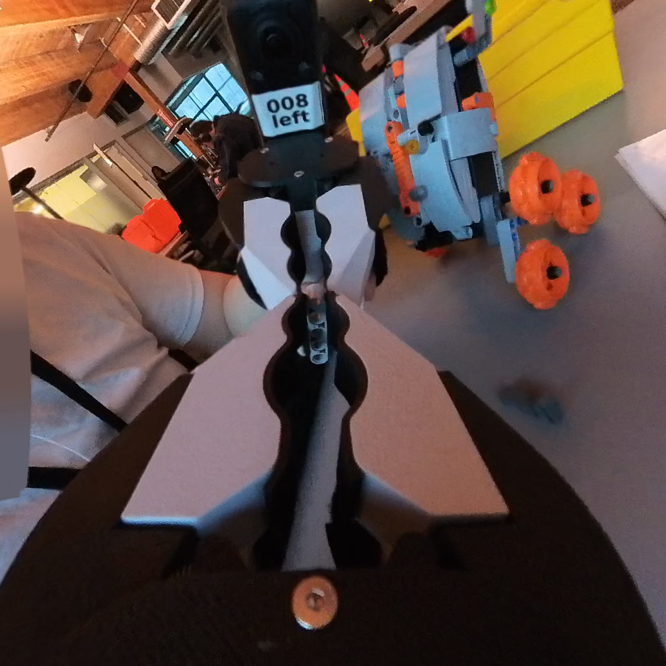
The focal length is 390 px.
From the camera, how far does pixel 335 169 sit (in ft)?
0.70

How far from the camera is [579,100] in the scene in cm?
35.4

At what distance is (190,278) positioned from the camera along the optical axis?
46.3 cm

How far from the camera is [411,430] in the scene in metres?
0.08

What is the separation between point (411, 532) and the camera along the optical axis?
0.07 meters

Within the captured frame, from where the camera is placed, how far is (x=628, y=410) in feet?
0.57

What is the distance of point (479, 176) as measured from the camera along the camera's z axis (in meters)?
0.24

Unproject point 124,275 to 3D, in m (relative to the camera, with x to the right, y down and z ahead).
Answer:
(-0.227, -0.063, 0.413)

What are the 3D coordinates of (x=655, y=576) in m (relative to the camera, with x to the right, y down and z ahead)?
(0.106, 0.081, 0.134)

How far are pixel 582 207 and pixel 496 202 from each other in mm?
60

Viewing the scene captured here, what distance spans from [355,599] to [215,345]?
46.1 centimetres

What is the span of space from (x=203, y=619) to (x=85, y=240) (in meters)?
0.44

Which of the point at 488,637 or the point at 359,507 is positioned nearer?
the point at 488,637

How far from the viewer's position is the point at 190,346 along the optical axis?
472mm

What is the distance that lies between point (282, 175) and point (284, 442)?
0.586 feet

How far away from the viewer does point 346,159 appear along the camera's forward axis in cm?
22.1

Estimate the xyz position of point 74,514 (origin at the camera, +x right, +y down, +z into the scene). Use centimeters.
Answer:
(-4.3, 3.0, 6.3)

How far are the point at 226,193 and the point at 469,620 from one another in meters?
0.22

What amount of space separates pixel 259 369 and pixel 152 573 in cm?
4.9
